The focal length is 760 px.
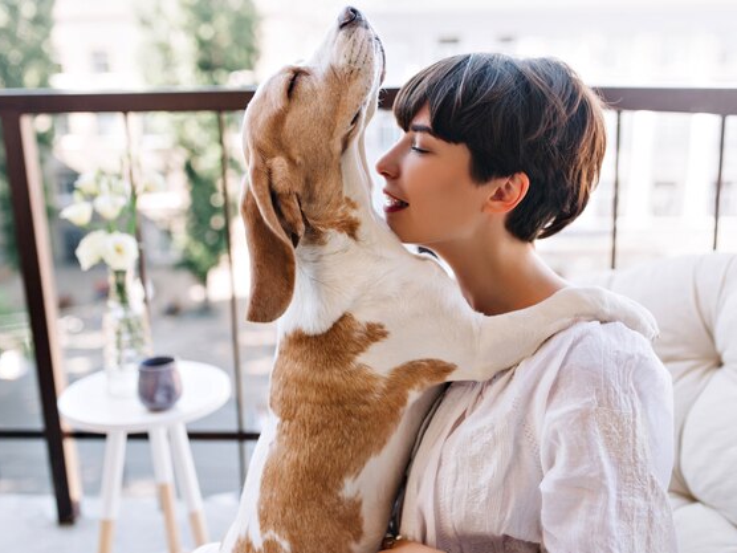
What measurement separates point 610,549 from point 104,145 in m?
21.4

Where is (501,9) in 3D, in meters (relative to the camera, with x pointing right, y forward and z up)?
(3.46, 19.57, 6.91)

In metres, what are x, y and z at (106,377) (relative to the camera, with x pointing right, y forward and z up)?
(-0.76, 2.19, -0.29)

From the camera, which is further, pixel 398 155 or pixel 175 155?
pixel 175 155

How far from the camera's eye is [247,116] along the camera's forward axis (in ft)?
4.09

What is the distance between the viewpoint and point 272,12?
19641mm

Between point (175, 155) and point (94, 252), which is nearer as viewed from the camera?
point (94, 252)

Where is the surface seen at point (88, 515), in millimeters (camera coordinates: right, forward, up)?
(-954, 2586, -812)

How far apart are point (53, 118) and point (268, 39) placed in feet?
18.7

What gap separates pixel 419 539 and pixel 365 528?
99 mm

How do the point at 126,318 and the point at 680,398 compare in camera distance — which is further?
the point at 126,318

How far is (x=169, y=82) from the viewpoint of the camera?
60.9 feet

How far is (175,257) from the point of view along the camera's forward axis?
2143cm

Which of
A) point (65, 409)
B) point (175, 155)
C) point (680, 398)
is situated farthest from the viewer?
point (175, 155)

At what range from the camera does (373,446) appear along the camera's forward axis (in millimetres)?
1164

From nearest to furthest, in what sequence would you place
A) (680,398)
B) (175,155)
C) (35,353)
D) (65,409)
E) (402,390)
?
(402,390), (680,398), (65,409), (35,353), (175,155)

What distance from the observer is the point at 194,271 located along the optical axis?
21093 mm

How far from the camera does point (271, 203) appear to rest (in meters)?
1.15

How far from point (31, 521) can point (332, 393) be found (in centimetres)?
184

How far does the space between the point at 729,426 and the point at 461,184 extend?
67 centimetres

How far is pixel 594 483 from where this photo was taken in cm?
95

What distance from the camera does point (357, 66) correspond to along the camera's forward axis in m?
1.21

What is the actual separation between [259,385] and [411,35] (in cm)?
1003
